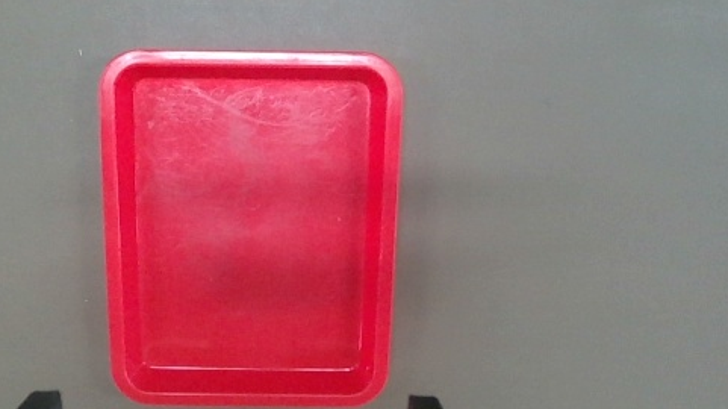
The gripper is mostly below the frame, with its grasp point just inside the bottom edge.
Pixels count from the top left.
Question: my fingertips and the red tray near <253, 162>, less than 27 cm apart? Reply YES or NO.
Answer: NO

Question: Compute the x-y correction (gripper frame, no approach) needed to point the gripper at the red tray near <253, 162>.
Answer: left by 1.0 cm / up by 4.5 cm

